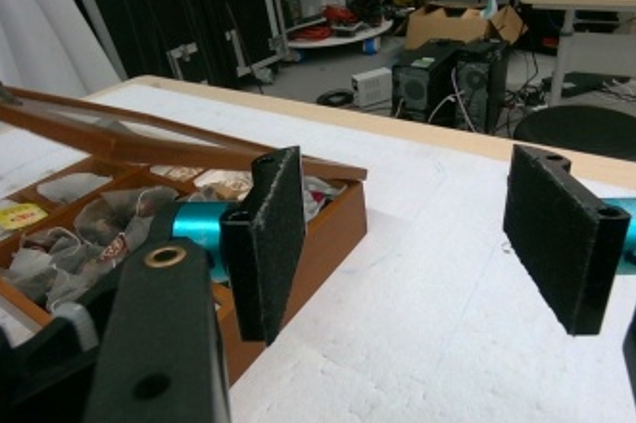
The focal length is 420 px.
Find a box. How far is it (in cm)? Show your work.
Position in the image: (444, 20)
Edge pixels: (408, 26), (522, 20)
Size in the image = √((522 − 408)² + (26 − 20)²) = 114 px
Actual size ≈ 67.7 cm
Depth = focal length × actual size / size in the image = 420 × 67.7 / 114 = 249.4 cm
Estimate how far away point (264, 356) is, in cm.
26.1
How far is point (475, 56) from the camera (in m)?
1.698
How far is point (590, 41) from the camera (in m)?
1.552
